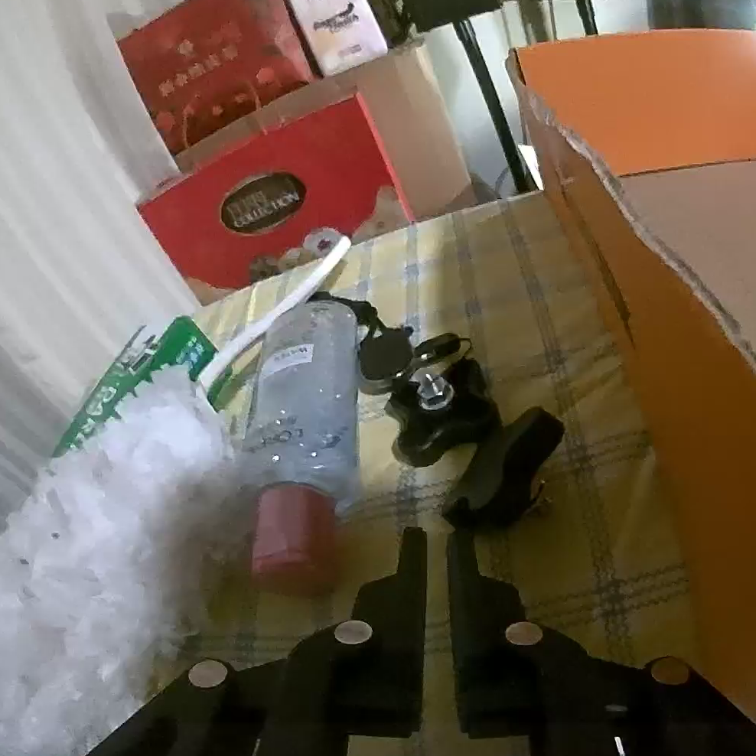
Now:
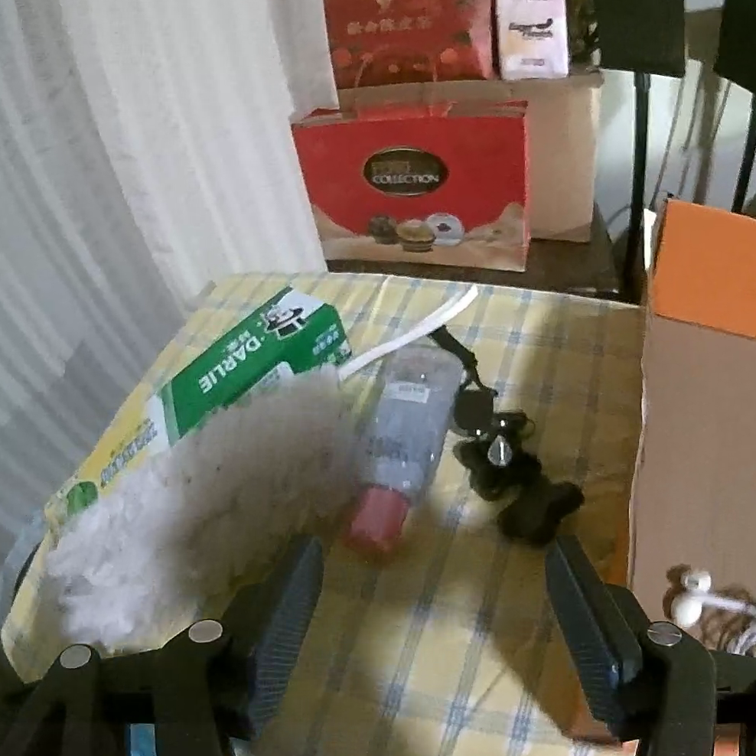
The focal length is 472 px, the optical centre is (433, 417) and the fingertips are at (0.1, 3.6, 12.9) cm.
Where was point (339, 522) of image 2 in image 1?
[244, 559]
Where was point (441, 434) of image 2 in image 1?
[348, 398]
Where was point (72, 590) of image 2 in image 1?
out of view
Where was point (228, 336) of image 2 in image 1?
[88, 401]
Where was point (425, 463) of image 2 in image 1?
[337, 438]
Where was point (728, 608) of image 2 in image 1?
out of view
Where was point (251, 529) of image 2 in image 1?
[128, 610]
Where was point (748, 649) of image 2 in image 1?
out of view
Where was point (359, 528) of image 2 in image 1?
[264, 552]
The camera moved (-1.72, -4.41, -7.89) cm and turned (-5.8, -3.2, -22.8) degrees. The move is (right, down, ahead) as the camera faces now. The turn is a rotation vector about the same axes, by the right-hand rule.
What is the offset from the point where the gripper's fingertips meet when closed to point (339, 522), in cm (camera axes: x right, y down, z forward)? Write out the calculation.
In image 1: (244, 559)
Lens distortion: too large to triangulate
Depth ≈ 24.3 cm
Right of the camera ≈ -5.0 cm
Down from the camera ≈ 5.6 cm
Offset = (right, down, depth) − fingertips = (-5.0, 5.6, 24.3) − (0.1, 3.6, 12.9) = (-5.1, 2.0, 11.4) cm
Between the fingers? no
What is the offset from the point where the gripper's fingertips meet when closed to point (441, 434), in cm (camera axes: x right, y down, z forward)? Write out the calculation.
In image 1: (348, 398)
Lens distortion: small
With the camera's turn undone = (348, 398) rotated by (5.8, 3.2, 22.8) degrees = (397, 325)
Disparity in y = 325 − 434 = -109 px
Pixels from centre = 325 − 417 = -92 px
Depth = (focal length × move down − pixels from centre × move ahead) ÷ disparity = (472 × (-4.41) − (-92) × (-7.89)) ÷ (-109) = (-2081.52 − 725.88) ÷ (-109) = -2807.4 ÷ (-109) = 25.8 cm
Right of the camera = (x − centre x) × depth ÷ focal length = (441 − 433) × 25.8 ÷ 472 = 0.4 cm
Down from the camera = (y − centre y) × depth ÷ focal length = (434 − 417) × 25.8 ÷ 472 = 0.9 cm
Offset = (right, down, depth) − fingertips = (0.4, 0.9, 25.8) − (0.1, 3.6, 12.9) = (0.3, -2.7, 12.9) cm
Between the fingers? no
